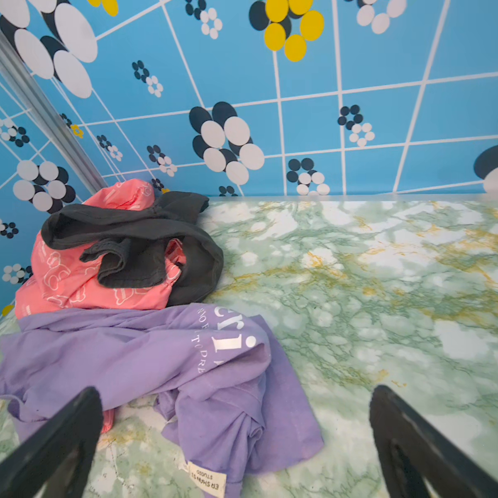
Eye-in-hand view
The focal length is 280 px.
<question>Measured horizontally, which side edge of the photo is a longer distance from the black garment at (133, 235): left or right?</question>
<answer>right</answer>
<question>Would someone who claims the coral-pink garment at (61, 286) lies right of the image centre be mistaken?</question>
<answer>yes</answer>
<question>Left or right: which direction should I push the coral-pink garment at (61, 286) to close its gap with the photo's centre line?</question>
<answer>right</answer>
